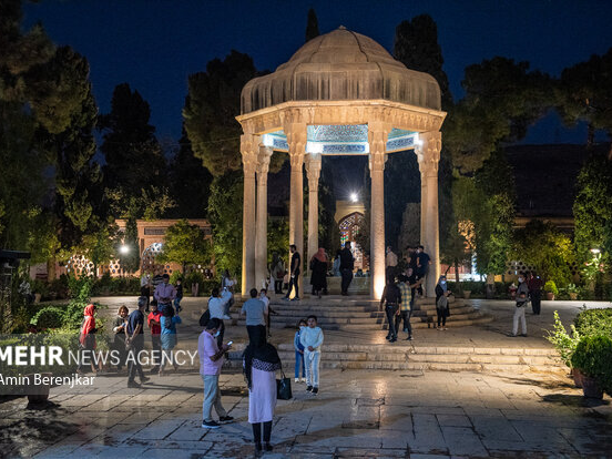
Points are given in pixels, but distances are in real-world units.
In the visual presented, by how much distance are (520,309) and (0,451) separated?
1155 centimetres

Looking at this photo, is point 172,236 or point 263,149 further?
point 172,236

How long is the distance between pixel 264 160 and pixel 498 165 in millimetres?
16410

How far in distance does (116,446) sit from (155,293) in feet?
23.9

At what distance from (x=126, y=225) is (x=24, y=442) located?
31.8 metres

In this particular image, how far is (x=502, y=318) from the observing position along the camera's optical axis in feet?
63.3

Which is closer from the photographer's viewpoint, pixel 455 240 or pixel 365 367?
pixel 365 367

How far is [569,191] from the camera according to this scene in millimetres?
45327

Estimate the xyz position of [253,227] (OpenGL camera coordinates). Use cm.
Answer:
(-163, 5, -1918)

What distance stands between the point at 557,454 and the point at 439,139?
13050 mm

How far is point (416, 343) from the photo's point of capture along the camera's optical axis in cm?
1314

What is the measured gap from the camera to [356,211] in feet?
142

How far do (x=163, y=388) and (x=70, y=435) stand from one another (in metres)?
2.78

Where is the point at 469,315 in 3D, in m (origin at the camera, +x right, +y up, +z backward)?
(4.72, -2.48, -17.89)

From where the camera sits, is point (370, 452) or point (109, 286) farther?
point (109, 286)

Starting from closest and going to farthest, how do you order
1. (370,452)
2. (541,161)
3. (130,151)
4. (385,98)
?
(370,452), (385,98), (130,151), (541,161)

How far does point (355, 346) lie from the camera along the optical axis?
12.7m

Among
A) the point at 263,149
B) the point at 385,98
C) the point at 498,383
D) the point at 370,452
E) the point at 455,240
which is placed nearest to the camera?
the point at 370,452

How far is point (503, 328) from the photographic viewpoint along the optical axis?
16398 millimetres

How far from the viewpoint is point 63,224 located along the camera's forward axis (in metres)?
32.5

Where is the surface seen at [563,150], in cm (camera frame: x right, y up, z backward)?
(2248, 692, -5410)

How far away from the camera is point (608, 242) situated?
33.4 ft

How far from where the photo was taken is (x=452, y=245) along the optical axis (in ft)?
99.5
